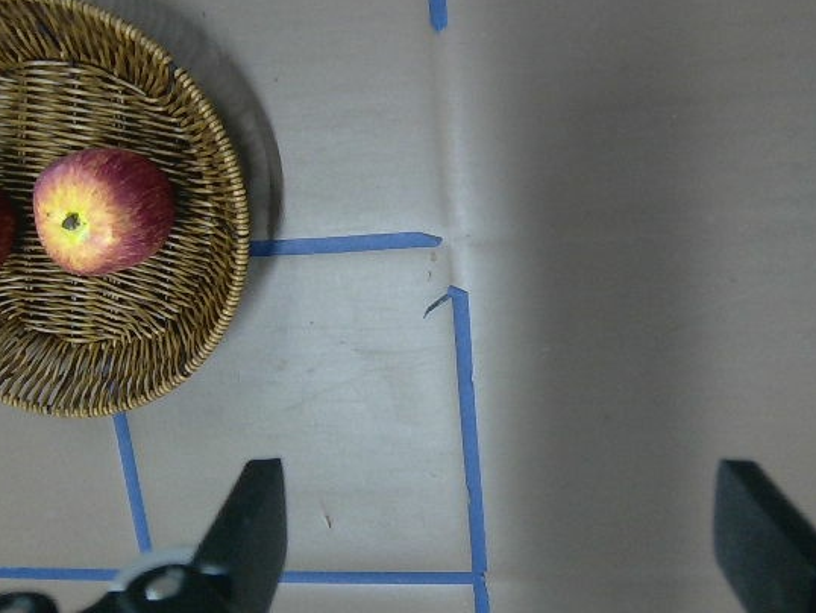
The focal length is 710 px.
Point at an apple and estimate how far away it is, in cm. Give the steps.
Location: (100, 199)
Edge pixels: (103, 149), (103, 273)
Span in the image = 273 - 149 = 124 px
Actual span: about 6.7 cm
Depth = focal length * actual span / span in the image = 710 * 6.7 / 124 = 38.4 cm
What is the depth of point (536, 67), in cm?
39.3
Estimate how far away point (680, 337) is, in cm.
42.4
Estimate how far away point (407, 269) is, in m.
0.431
